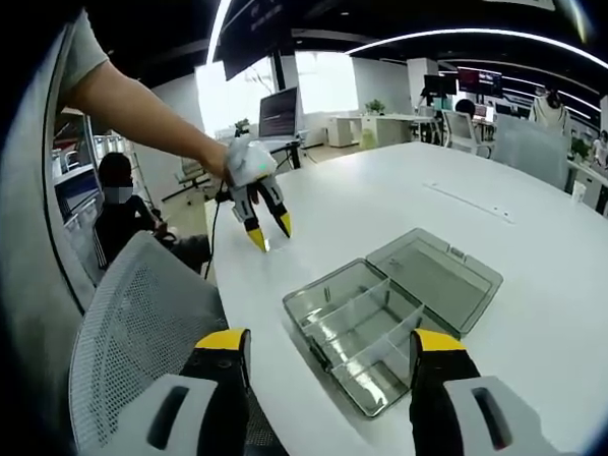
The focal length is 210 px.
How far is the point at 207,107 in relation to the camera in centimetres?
340.5

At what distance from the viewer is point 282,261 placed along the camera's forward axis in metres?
0.368

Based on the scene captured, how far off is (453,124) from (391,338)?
245.5cm

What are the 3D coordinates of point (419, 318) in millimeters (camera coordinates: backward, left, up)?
(-189, -121, -95)

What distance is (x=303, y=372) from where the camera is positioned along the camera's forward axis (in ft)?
0.636

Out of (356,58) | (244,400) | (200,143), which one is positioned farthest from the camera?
(356,58)

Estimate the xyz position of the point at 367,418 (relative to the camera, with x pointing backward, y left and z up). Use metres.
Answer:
(-0.134, -0.054, -0.177)

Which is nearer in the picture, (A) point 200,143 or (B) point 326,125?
(A) point 200,143

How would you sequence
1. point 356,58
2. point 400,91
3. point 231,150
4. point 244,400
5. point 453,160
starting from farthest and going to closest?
1. point 400,91
2. point 356,58
3. point 453,160
4. point 231,150
5. point 244,400

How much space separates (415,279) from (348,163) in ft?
2.189

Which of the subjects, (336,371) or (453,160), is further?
(453,160)

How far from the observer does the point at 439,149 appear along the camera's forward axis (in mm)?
920

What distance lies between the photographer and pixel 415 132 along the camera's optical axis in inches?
135.76

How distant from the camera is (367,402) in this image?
14.9 cm

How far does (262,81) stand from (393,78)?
3.837 m

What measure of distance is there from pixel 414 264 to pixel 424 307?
94mm

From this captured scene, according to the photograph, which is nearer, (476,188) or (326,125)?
(476,188)

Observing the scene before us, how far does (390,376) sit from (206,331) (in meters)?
0.238

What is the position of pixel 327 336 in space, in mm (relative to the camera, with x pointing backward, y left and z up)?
(-213, -25, -118)

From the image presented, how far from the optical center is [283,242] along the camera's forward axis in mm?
418

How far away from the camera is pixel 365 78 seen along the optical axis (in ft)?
14.651

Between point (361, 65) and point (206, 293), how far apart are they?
6076mm

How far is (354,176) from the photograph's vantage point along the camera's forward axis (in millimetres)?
675
